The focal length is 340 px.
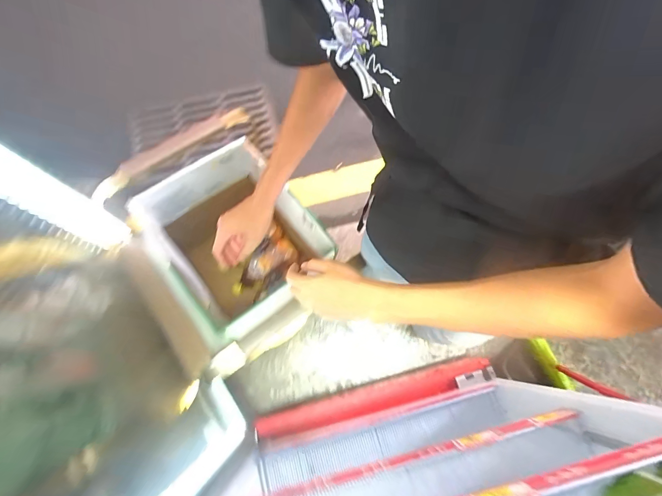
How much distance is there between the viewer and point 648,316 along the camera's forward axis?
0.283 m

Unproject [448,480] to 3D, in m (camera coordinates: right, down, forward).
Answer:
(0.323, 0.644, 0.956)

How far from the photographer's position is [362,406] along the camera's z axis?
4.099 feet

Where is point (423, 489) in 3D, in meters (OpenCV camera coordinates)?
(0.256, 0.673, 0.958)

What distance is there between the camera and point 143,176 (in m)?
0.946

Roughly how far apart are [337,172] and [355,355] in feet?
3.010

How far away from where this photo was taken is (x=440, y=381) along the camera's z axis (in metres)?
1.272

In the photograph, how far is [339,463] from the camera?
1.046 metres

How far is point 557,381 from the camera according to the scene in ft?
4.272

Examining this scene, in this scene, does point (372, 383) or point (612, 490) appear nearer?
point (612, 490)

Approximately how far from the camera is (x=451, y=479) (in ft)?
3.137

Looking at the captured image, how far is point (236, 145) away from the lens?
72.8 cm

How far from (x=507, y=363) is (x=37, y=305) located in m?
1.975

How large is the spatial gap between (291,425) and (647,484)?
970mm

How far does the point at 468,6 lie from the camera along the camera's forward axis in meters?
0.180

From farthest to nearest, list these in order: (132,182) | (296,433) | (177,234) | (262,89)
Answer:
(262,89) > (296,433) > (132,182) > (177,234)

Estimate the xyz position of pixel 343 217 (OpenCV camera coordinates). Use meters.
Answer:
(0.058, -0.152, 1.684)

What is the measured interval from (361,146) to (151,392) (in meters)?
1.630

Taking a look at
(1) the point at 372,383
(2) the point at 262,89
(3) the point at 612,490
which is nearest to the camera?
(3) the point at 612,490

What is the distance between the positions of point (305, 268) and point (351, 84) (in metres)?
0.273

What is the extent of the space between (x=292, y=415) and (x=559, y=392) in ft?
2.858

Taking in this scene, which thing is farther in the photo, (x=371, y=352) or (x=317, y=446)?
(x=371, y=352)

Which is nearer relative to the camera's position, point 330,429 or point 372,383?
point 330,429
